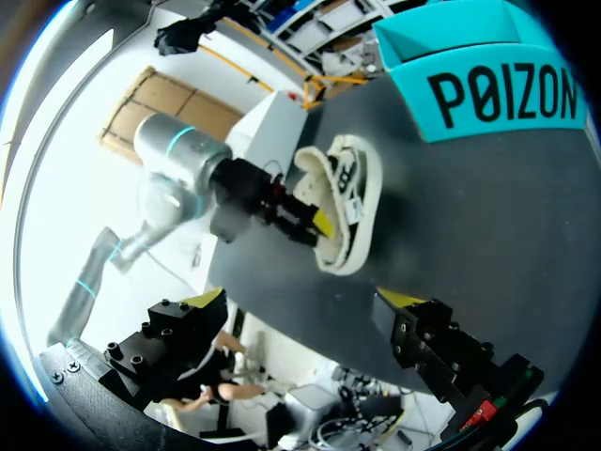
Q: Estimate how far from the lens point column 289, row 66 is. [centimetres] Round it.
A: 179
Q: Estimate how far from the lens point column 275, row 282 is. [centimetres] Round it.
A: 44
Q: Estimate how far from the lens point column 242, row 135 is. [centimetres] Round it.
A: 82
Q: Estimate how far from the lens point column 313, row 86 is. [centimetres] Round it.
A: 200
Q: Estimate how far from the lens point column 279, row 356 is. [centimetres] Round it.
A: 126
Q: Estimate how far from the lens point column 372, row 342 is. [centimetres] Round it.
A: 24
